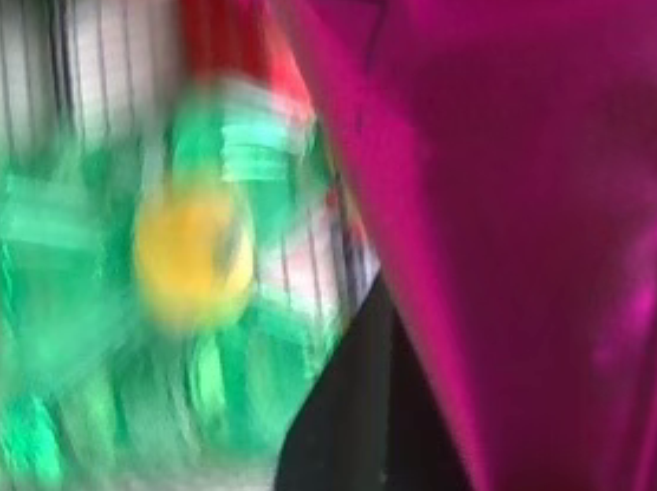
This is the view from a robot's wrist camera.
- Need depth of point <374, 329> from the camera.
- 3 inches
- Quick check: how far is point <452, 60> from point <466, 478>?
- 1 inch
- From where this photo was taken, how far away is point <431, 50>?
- 2 inches
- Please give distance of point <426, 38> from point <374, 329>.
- 1 inch
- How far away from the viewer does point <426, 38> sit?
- 2 inches
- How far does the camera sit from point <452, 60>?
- 2 inches
